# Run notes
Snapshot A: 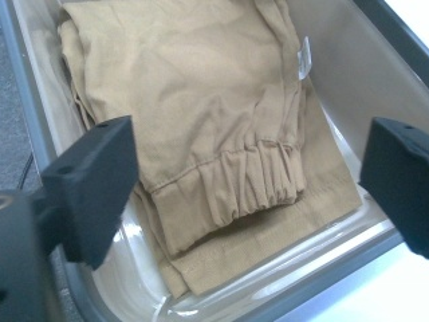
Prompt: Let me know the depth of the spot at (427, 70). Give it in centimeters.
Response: 14.9 centimetres from the camera.

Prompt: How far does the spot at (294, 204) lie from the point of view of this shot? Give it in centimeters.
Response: The depth is 18.6 centimetres.

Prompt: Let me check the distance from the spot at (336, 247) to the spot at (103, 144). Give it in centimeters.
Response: About 15.8 centimetres, straight-line.

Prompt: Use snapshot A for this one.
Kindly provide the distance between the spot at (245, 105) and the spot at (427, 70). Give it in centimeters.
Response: Approximately 10.0 centimetres.

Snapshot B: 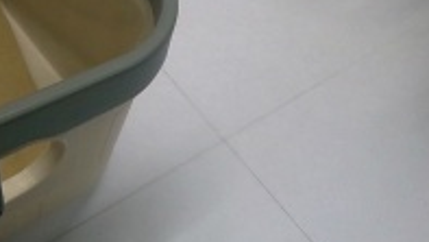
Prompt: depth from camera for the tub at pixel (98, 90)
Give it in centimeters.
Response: Maybe 11.8 centimetres.

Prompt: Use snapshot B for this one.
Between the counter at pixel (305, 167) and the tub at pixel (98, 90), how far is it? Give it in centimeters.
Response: It comes to 14.5 centimetres.

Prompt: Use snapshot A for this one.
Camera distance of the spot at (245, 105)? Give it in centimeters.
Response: Its depth is about 17.9 centimetres.

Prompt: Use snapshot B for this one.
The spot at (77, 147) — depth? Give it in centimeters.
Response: It's 13.8 centimetres away.

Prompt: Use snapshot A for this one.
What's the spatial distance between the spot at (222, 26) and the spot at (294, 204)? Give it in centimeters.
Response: approx 15.8 centimetres

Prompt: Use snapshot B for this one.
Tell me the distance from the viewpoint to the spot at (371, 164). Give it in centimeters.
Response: It's about 25.4 centimetres away.

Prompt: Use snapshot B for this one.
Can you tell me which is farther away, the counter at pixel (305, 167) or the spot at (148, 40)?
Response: I'd go with the counter at pixel (305, 167).

